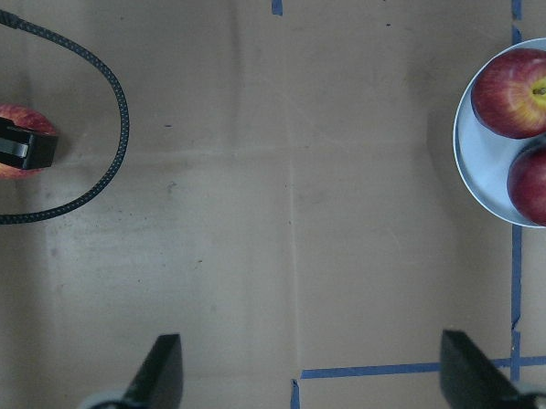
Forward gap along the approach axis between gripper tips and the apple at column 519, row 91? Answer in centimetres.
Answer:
20.2 cm
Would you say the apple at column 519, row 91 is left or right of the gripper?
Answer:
right
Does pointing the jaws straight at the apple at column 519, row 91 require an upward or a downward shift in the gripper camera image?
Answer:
up
